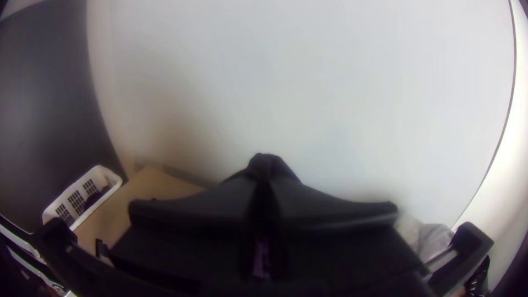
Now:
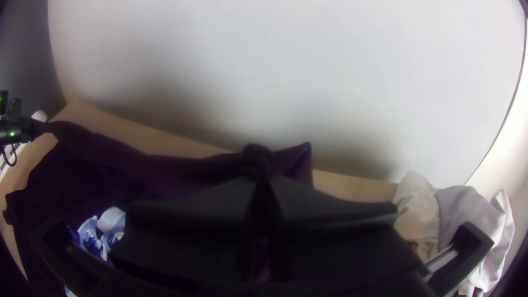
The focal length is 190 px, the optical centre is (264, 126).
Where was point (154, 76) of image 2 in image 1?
[237, 161]
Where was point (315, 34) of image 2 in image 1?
[352, 145]
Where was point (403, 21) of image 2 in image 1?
[406, 129]
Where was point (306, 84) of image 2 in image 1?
[346, 171]
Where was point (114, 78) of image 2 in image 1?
[193, 155]
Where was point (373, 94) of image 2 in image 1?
[386, 172]
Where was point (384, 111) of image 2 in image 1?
[393, 180]
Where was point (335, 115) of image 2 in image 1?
[363, 186]
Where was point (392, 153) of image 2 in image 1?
[401, 202]
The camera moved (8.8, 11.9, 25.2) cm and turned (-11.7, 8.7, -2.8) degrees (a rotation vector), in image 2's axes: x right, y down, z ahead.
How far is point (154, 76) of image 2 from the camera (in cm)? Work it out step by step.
In image 1: (237, 161)
Lens distortion: too large to triangulate
Depth by eye ≈ 43.6 cm
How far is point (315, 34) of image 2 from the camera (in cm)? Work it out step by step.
In image 1: (352, 145)
Lens distortion: too large to triangulate
Depth by eye ≈ 29.5 cm
